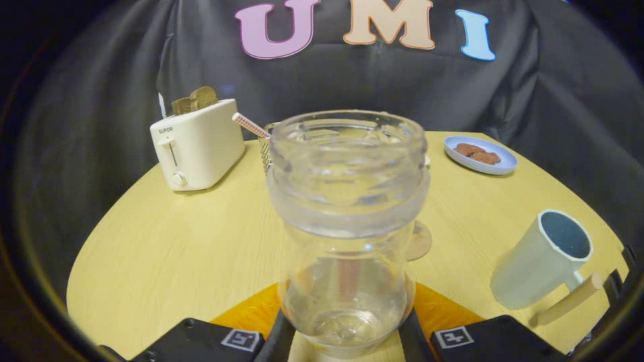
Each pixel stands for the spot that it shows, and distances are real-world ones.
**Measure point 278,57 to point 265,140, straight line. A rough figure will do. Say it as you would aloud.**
Forty-nine centimetres.

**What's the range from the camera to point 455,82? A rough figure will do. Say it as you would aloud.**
Sixty-five centimetres.

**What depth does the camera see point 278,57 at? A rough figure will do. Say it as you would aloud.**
Sixty-one centimetres.

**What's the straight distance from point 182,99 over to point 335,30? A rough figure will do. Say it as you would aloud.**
Fifty-three centimetres.

